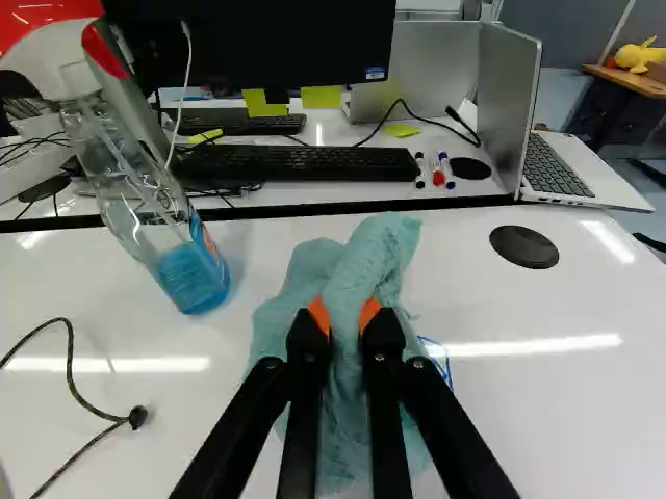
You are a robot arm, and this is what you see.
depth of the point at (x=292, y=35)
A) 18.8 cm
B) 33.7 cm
B
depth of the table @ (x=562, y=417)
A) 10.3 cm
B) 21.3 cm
B
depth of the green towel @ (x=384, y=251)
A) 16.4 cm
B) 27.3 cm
A
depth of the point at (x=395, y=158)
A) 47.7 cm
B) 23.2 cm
A
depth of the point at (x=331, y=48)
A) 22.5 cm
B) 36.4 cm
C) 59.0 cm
B
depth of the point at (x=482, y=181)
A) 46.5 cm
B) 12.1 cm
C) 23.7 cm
A
